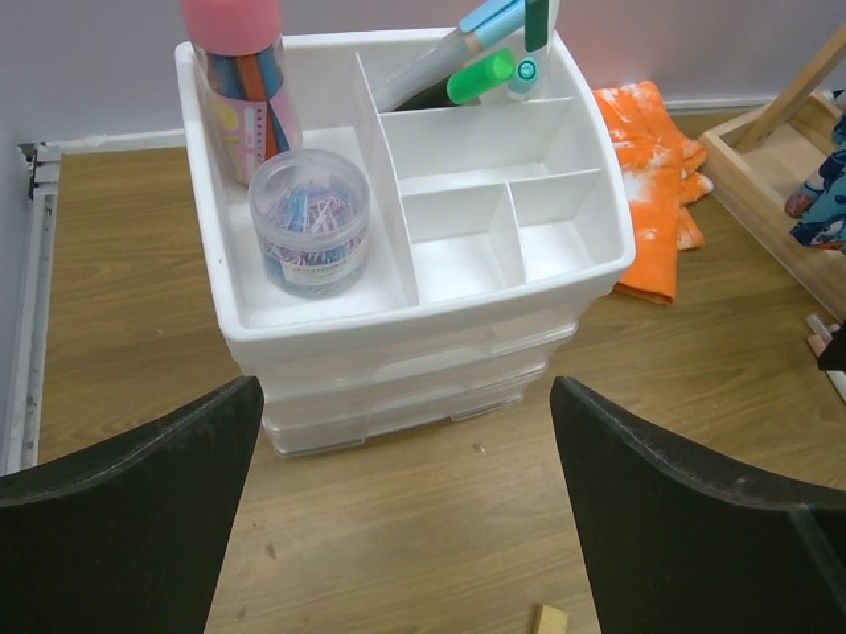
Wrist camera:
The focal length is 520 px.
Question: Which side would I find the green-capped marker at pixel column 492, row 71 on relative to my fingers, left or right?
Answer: Right.

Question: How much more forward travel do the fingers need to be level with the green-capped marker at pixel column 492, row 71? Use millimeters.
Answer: ~196 millimeters.

